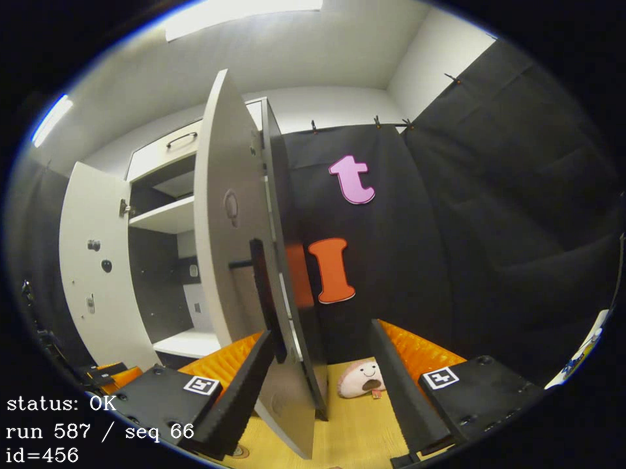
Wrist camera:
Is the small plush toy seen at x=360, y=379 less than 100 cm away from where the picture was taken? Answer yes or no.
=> yes
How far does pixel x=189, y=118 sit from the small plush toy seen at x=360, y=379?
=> 236.8 cm
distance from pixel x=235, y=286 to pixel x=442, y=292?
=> 93.7 cm
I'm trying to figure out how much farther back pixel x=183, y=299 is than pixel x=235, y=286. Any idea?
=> 50.5 cm
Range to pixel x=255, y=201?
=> 35.2 cm
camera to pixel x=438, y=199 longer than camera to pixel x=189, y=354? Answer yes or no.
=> yes
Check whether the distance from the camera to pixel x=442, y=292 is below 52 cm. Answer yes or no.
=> no
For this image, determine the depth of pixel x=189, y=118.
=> 139.0 cm
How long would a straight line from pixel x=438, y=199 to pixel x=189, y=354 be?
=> 119.1 cm
